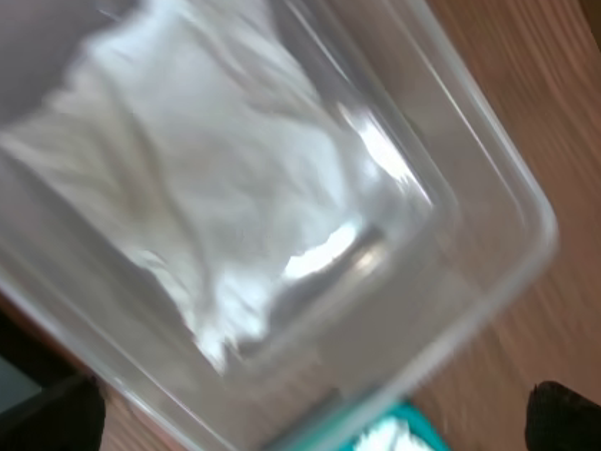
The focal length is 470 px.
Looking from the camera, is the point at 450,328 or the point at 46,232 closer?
the point at 450,328

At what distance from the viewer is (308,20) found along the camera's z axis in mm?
267

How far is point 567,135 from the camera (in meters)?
0.316

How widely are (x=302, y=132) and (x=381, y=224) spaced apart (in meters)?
0.096

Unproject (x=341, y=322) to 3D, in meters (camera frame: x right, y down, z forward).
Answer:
(0.027, 0.063, 0.301)

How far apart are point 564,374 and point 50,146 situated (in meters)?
0.379

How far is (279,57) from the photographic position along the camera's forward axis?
234mm

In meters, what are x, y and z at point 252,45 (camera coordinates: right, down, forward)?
(-0.023, -0.089, 0.231)

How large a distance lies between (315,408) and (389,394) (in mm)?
128

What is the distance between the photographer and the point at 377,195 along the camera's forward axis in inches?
11.59

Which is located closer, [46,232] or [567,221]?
[46,232]

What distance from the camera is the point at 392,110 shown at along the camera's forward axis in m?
0.278

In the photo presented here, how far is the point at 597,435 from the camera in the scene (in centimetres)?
7.1

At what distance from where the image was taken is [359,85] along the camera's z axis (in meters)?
0.276

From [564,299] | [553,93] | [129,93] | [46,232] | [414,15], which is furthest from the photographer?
[564,299]

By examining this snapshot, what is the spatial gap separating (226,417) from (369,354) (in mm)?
103

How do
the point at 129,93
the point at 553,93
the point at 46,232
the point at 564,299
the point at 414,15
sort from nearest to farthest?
the point at 414,15 → the point at 129,93 → the point at 46,232 → the point at 553,93 → the point at 564,299

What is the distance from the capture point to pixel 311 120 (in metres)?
0.231

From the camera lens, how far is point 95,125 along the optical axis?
0.228m

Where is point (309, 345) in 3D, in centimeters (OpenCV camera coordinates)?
(0.6, 7.9, 30.3)

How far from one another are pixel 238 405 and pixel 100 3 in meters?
0.249

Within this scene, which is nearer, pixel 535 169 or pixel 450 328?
pixel 450 328

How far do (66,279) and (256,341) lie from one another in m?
0.117
